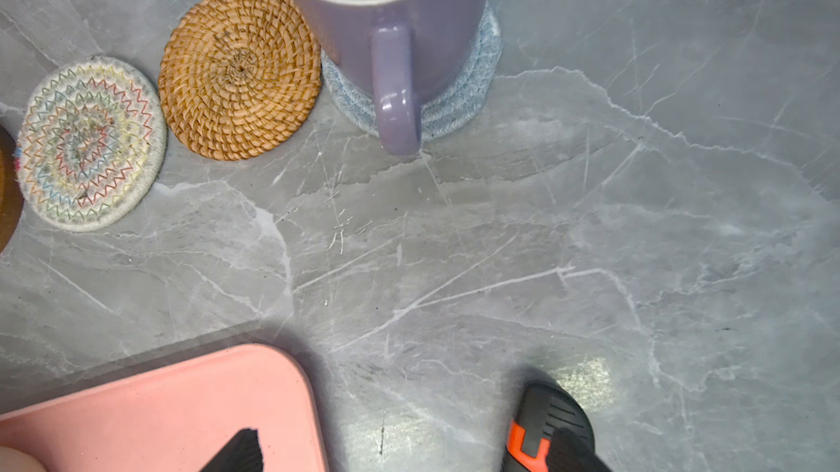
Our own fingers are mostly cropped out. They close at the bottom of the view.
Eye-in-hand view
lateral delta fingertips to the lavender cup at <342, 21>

For the fingers to line up with the lavender cup at <342, 21>, the hand should shift 22mm to the left.

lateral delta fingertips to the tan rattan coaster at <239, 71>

For the fingers to line up with the tan rattan coaster at <239, 71>, the hand should shift 102mm to the left.

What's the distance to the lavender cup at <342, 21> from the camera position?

The z-distance from the camera to the lavender cup at <342, 21> is 129mm.

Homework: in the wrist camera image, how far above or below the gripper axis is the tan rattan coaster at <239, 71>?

Measured in the wrist cam image, the tan rattan coaster at <239, 71>'s vertical distance from the end effector's aim line is 76mm up.

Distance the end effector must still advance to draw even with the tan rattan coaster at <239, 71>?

For the fingertips to be even with the tan rattan coaster at <239, 71>, the arm must advance 182mm.

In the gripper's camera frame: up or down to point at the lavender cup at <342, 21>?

In the camera picture, the jaws need to travel toward the lavender cup at <342, 21> by going up.

